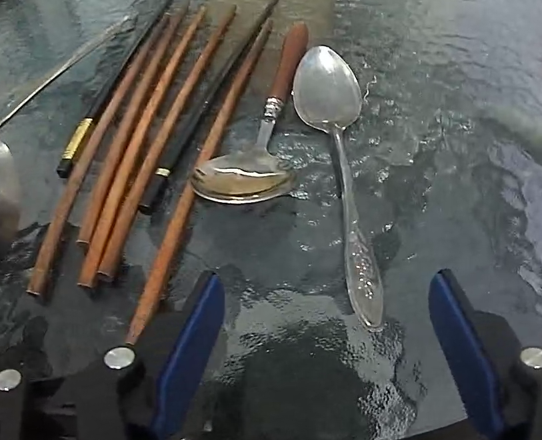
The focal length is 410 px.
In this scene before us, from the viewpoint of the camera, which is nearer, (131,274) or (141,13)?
(131,274)

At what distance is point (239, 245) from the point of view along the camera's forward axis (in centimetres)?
17.6

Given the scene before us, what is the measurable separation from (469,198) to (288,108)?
0.113 metres

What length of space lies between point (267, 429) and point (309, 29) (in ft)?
0.888

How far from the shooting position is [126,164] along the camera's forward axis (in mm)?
197

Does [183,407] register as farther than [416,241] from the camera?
No

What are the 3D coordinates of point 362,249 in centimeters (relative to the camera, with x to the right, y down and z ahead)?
(3.9, 1.3, 17.2)

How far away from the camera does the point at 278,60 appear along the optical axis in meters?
0.262

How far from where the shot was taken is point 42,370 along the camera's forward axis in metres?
0.141

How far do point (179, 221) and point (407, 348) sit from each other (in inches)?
4.21

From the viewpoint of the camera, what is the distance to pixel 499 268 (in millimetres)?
161

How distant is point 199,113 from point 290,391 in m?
0.156

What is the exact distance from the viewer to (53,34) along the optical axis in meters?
0.314

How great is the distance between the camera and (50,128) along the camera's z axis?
230 millimetres

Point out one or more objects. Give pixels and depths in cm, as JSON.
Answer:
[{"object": "all-metal spoon", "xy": [337, 139], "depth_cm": 21.3}, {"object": "black chopsticks", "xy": [187, 133], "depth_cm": 21.3}, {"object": "wooden-handled spoon", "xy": [253, 173], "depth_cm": 17.4}]

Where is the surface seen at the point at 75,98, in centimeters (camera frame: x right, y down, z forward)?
(-13.6, -7.7, 24.7)

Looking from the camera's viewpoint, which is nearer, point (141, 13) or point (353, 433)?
point (353, 433)

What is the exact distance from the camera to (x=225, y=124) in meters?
0.216
